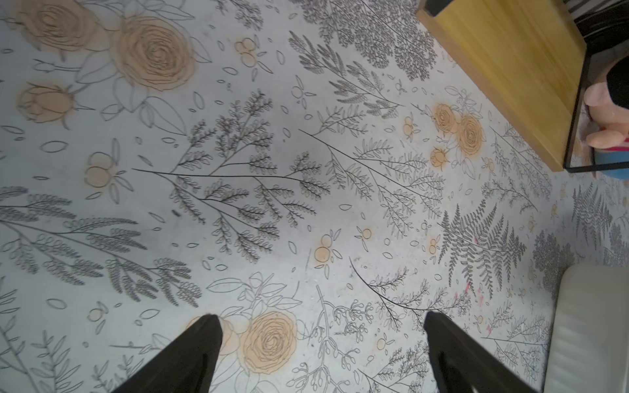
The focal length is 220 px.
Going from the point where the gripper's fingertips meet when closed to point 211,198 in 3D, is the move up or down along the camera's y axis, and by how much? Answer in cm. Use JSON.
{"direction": "up", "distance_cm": 5.0}

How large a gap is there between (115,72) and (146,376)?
13.6 centimetres

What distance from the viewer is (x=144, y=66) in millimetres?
123

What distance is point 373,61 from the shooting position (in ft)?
0.608

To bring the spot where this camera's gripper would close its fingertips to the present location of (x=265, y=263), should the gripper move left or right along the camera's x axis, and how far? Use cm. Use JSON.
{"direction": "left", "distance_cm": 3.5}

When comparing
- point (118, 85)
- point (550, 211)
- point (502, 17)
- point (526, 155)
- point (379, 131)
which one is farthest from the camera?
point (550, 211)

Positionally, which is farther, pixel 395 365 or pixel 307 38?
pixel 395 365

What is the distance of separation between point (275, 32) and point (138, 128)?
0.103 meters

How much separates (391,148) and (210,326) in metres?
0.173

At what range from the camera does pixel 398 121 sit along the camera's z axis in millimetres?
196

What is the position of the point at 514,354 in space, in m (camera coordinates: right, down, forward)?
(0.236, 0.177, 0.266)

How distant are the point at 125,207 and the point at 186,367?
0.089 metres

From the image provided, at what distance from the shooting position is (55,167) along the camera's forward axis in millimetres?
108

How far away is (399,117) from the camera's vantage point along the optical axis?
196 mm

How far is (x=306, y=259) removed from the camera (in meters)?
0.161

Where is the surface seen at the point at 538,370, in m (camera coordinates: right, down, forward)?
(0.288, 0.212, 0.288)

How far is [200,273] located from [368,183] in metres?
0.134

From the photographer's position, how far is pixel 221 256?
13.8 cm

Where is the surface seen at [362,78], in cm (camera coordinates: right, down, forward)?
(3.6, -9.1, 18.0)

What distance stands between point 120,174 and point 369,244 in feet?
0.551

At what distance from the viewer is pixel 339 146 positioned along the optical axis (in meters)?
0.172

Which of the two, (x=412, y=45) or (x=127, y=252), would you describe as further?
(x=412, y=45)

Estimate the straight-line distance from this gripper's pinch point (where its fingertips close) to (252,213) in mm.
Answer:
78

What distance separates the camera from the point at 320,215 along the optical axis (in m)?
0.165

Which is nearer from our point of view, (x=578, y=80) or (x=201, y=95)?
(x=201, y=95)

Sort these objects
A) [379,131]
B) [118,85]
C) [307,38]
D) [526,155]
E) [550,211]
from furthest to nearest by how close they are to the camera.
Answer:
[550,211] > [526,155] > [379,131] > [307,38] > [118,85]

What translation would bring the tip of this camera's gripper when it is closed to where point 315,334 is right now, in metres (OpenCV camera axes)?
(-0.002, 0.044, 0.068)
